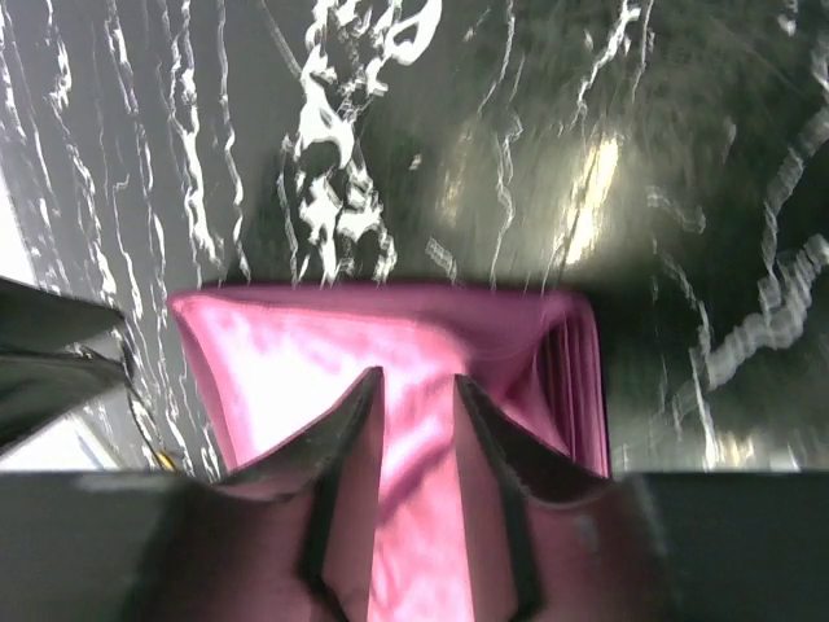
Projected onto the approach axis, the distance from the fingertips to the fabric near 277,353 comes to 64 millimetres.
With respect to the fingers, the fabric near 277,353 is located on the left.
